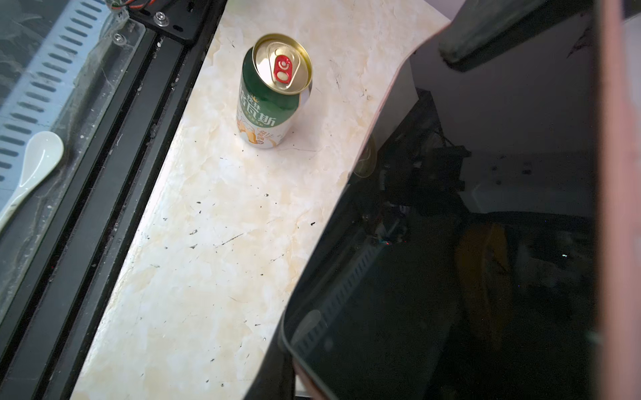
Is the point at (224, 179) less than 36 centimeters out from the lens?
Yes.
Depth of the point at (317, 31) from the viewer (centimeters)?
36.3
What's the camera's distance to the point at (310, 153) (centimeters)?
31.8
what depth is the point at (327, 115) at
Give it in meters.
0.341
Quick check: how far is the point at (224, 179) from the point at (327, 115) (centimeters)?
17.4
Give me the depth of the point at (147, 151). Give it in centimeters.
25.1
